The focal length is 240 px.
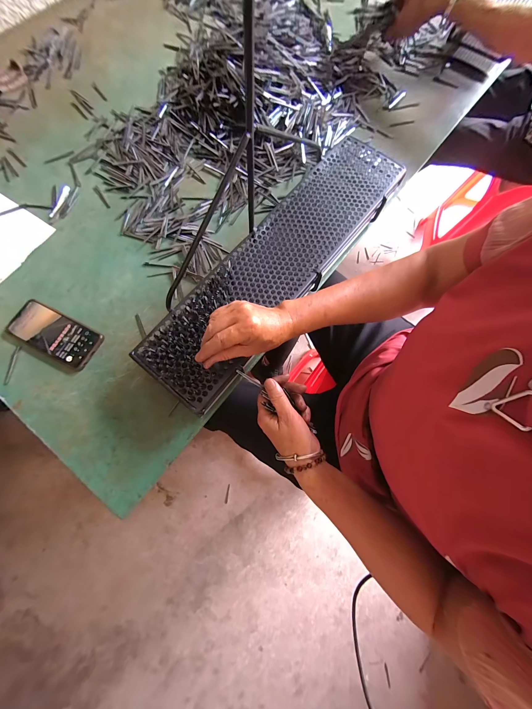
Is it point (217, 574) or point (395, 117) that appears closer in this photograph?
point (395, 117)

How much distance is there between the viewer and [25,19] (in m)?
0.659

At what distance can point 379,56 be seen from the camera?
67.7 centimetres

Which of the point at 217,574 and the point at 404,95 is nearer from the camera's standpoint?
the point at 404,95

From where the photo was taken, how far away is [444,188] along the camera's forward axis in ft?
3.886

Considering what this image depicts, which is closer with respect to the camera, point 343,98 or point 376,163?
point 376,163

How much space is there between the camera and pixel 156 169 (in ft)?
1.798

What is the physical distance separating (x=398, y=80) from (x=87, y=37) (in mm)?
845

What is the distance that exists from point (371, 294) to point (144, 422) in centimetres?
40.8

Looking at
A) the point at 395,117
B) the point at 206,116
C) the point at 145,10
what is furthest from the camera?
the point at 145,10

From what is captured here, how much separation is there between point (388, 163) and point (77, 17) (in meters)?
0.960

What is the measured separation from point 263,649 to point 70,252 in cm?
132.4

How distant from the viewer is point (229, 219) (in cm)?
52.1

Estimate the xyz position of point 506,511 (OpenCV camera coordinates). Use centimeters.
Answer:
(16.0, 10.4, 16.2)

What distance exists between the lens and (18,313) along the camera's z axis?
0.453 meters

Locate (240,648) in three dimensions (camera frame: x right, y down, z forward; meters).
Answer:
(-0.089, 1.009, 0.835)

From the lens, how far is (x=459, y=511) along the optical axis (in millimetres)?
190

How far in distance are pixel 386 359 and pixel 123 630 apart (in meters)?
1.235

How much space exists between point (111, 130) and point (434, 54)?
0.909 m

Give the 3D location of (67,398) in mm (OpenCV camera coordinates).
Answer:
(-343, 76, 418)

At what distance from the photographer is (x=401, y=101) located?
0.635 m

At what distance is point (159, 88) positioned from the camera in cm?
62.0

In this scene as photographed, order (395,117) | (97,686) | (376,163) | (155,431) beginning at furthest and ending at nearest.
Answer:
(97,686) → (395,117) → (376,163) → (155,431)
